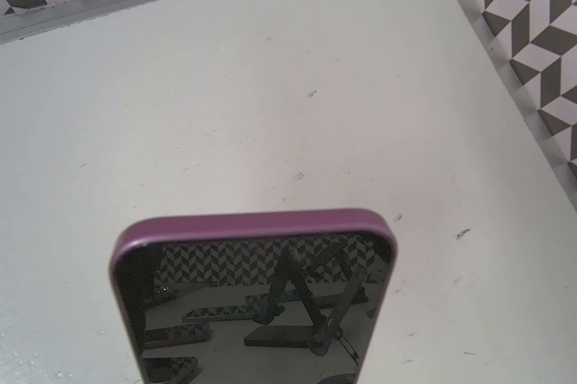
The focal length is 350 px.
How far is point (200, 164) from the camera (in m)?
0.248
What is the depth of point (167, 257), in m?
0.080
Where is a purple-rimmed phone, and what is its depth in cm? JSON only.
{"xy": [313, 259], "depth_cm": 9.0}
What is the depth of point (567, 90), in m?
0.297
